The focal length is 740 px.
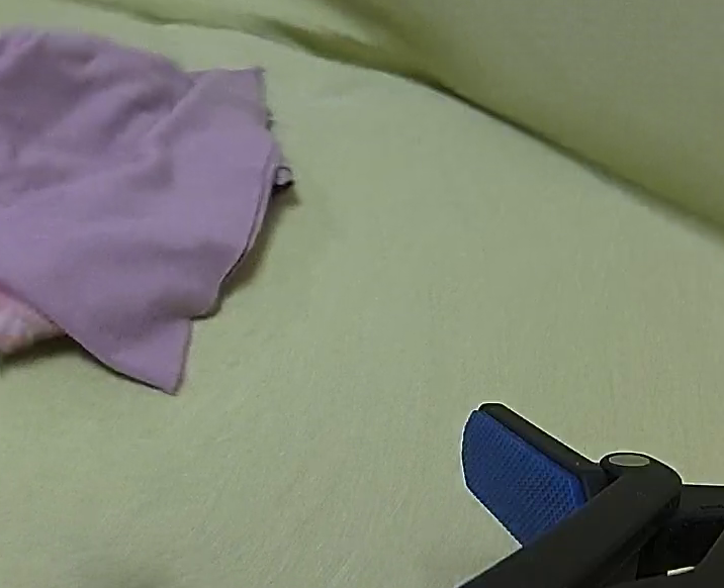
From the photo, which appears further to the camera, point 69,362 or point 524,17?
point 524,17

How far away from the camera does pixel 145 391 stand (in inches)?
10.73

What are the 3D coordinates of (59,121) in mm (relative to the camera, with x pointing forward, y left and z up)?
(369, 159, 92)

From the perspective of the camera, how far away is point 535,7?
0.498m

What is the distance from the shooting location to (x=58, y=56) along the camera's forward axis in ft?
1.271

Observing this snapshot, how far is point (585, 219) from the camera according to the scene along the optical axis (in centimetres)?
44.5

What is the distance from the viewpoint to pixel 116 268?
0.293 metres

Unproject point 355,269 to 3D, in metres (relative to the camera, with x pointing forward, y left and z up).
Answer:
(0.363, 0.003, 0.012)

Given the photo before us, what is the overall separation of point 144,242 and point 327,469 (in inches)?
4.89

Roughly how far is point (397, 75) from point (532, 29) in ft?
0.442

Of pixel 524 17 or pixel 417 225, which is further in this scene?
pixel 524 17

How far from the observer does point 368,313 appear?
1.098 ft

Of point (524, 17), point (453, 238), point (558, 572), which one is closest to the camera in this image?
point (558, 572)

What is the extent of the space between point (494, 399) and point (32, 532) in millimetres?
183

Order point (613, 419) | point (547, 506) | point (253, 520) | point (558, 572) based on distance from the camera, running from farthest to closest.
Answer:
point (613, 419), point (253, 520), point (547, 506), point (558, 572)

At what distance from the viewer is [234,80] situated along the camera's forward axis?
0.489 metres

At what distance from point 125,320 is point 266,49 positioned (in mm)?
398

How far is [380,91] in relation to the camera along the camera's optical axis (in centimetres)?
56.2

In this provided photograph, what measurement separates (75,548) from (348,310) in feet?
0.535

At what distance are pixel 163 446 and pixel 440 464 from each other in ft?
0.326

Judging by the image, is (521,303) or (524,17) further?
(524,17)

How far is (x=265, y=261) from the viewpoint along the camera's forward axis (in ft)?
1.160

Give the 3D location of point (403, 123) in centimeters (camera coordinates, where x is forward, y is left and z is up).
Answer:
(51.7, -3.1, 11.8)
